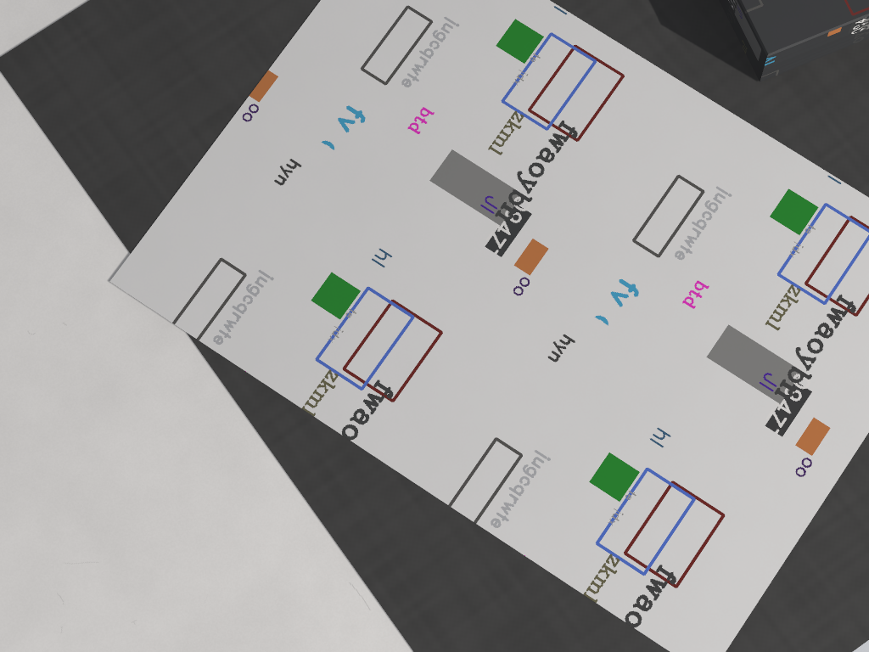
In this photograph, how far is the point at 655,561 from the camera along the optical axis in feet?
3.605

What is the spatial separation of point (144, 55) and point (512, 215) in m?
0.173

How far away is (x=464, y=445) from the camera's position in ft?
3.653

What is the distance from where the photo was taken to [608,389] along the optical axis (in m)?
1.120

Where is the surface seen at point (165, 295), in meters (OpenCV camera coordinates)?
(-0.113, -0.013, 1.133)

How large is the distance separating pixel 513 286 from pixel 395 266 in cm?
5.1

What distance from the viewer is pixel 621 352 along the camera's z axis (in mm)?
1125

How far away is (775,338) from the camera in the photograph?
1127 millimetres

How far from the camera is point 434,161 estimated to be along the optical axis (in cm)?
115.0

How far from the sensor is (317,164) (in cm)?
115.0

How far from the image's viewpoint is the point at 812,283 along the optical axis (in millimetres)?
1133

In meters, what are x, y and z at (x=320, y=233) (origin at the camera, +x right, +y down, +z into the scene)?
(-0.048, -0.039, 1.141)

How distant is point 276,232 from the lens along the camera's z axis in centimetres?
114.1

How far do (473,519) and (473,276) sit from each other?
104 mm

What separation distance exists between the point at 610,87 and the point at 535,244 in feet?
0.255

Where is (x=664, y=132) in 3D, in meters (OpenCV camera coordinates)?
(0.098, -0.082, 1.154)

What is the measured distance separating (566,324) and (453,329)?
0.047 metres

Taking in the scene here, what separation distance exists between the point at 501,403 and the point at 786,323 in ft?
0.405
